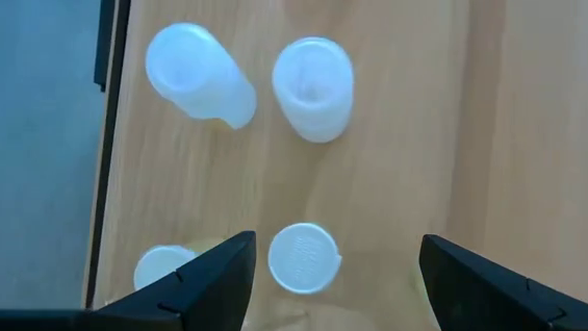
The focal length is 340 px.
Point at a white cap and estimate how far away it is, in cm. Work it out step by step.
Pixel: (304, 258)
Edge pixels: (278, 233), (328, 283)
Apparent size = sqrt((328 - 278)**2 + (283 - 233)**2) = 71 px
True size ~ 2.7 cm
Depth = focal length * true size / apparent size = 340 * 2.7 / 71 = 12.9 cm
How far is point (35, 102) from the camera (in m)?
1.14
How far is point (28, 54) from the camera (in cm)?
114.8
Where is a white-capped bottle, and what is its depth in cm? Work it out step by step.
Pixel: (198, 79)
Edge pixels: (176, 105), (227, 53)
Apparent size = sqrt((227 - 176)**2 + (105 - 53)**2) = 73 px
True size ~ 3.1 cm
Depth = focal length * true size / apparent size = 340 * 3.1 / 73 = 14.4 cm
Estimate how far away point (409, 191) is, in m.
0.19
